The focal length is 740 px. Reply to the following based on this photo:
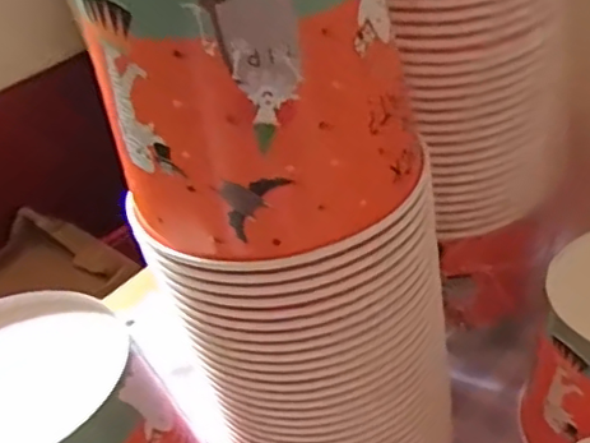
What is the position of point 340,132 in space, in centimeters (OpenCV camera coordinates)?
(2.3, -4.0, 34.6)

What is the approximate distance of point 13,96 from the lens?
103.7 cm

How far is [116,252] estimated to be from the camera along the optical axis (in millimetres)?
1197

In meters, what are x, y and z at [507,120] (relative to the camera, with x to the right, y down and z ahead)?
(0.142, -0.067, 0.484)

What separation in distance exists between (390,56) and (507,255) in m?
0.25

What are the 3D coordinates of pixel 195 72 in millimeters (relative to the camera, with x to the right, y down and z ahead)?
(-38, -60, 324)

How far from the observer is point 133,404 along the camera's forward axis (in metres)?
0.40

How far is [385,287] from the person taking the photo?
0.45 m

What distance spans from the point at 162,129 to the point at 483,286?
1.018 ft

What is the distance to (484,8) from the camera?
1.464 feet

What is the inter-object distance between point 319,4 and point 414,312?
21.8 centimetres

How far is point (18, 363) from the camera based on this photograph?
1.453ft

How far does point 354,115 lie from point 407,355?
0.647 ft

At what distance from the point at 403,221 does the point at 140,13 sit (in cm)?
18.7

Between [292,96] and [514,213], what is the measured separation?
263 mm

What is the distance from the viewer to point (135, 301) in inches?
29.15

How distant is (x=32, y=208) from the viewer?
1129 millimetres

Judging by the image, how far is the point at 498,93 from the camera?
469 mm
